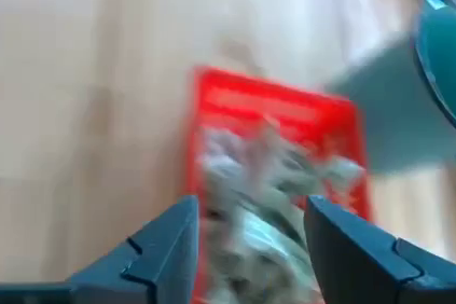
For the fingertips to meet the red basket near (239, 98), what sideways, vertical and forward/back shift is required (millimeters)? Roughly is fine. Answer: Left 3 millimeters, up 13 millimeters, forward 112 millimeters
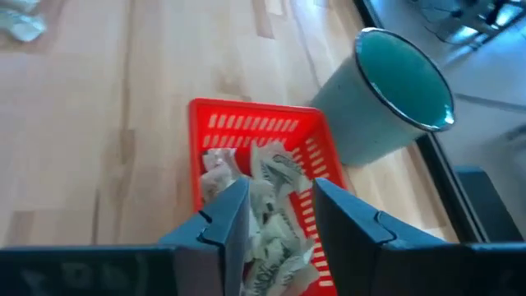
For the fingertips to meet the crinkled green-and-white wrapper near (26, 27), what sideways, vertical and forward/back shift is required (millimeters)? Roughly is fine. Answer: Left 203 millimeters, up 71 millimeters, forward 142 millimeters
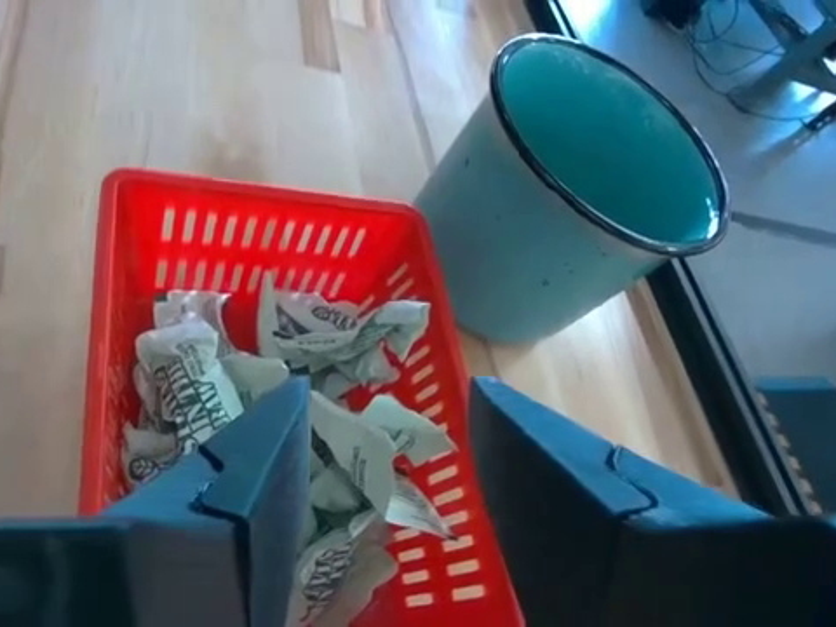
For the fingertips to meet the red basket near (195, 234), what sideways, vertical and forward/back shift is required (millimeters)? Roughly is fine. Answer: Left 64 millimeters, up 11 millimeters, forward 99 millimeters
